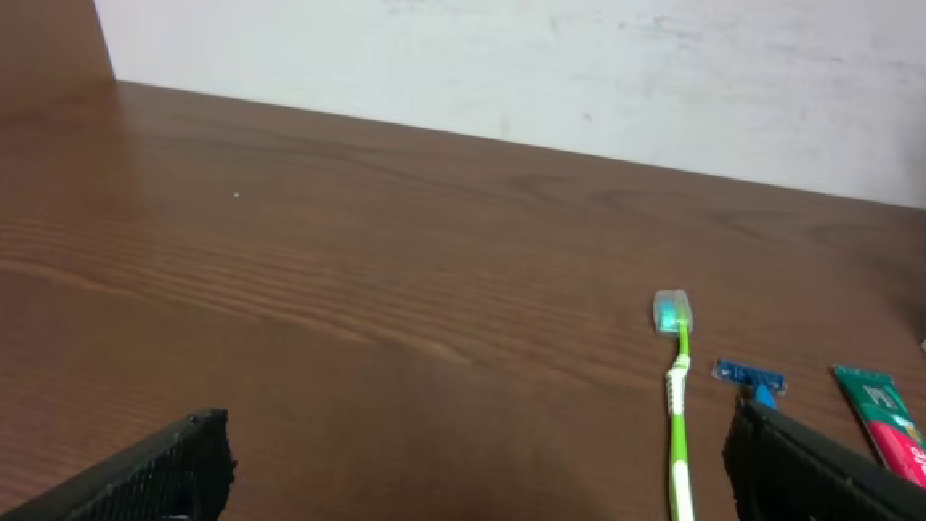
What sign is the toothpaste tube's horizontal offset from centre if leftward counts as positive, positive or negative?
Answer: Negative
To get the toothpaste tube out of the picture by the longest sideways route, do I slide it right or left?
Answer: Left
